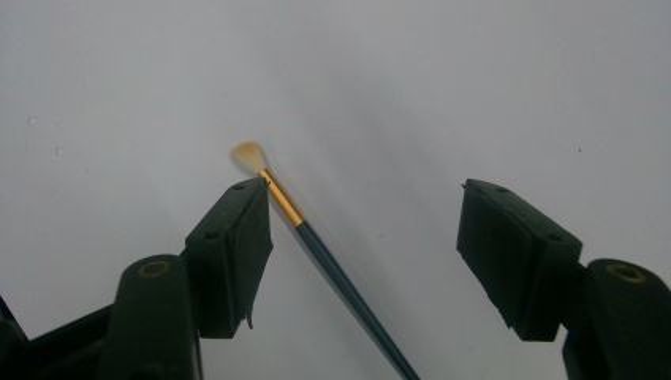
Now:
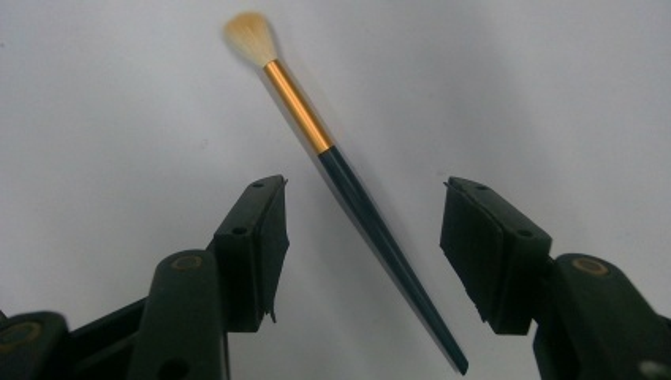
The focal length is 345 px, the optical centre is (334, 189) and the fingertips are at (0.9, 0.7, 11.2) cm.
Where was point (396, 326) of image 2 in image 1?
[365, 359]
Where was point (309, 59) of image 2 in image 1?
[287, 167]
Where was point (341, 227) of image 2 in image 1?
[313, 278]
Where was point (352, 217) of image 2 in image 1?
[321, 271]
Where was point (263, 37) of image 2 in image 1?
[257, 155]
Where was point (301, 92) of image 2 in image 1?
[283, 188]
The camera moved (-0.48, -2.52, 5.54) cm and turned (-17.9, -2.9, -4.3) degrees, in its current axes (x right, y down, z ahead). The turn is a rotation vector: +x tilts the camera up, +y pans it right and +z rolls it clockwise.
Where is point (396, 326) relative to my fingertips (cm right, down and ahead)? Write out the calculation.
Match in image 1: (365, 359)
Lens distortion: small
Without the rotation = (365, 359) rotated by (17.9, 2.9, 4.3) degrees = (371, 242)
Parallax in y = 242 - 326 = -84 px
Pixels from centre = 242 - 189 = 53 px
Depth = (focal length * move down - pixels from centre * move ahead) / parallax = (345 * (-2.52) - 53 * 5.54) / (-84) = (-869.4 - 293.62) / (-84) = -1163.02 / (-84) = 13.8 cm
Right of the camera = (x - centre x) * depth / focal length = (396 - 334) * 13.8 / 345 = 2.5 cm
Down from the camera = (y - centre y) * depth / focal length = (326 - 189) * 13.8 / 345 = 5.5 cm
Offset = (right, down, depth) - fingertips = (2.5, 5.5, 13.8) - (0.9, 0.7, 11.2) = (1.6, 4.8, 2.6) cm
Between the fingers? no
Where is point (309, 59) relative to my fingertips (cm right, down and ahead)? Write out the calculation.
Match in image 1: (287, 167)
Lens distortion: small
Without the rotation = (287, 167) rotated by (17.9, 2.9, 4.3) degrees = (308, 50)
Parallax in y = 50 - 59 = -9 px, too small to triangulate
Depth ~ 12.3 cm
Right of the camera = (x - centre x) * depth / focal length = (309 - 334) * 12.3 / 345 = -0.9 cm
Down from the camera = (y - centre y) * depth / focal length = (59 - 189) * 12.3 / 345 = -4.6 cm
Offset = (right, down, depth) - fingertips = (-0.9, -4.6, 12.3) - (0.9, 0.7, 11.2) = (-1.8, -5.3, 1.1) cm
Between the fingers? no
